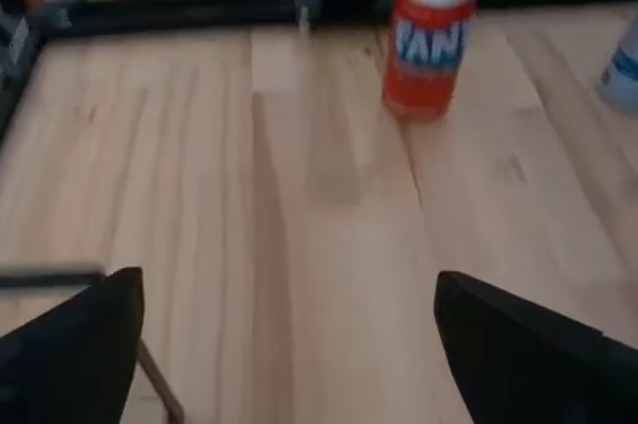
vertical offset, wrist-cam image, gripper line to the orange can at (433, 11)
Give it in centimeters. up: 6.3
Figure out whether the orange can at (433, 11) lies left or right of the hand. right
How far forward, along the gripper's axis, is the orange can at (433, 11) from the tips of the jaws in centimeters? Just the number. 33.2
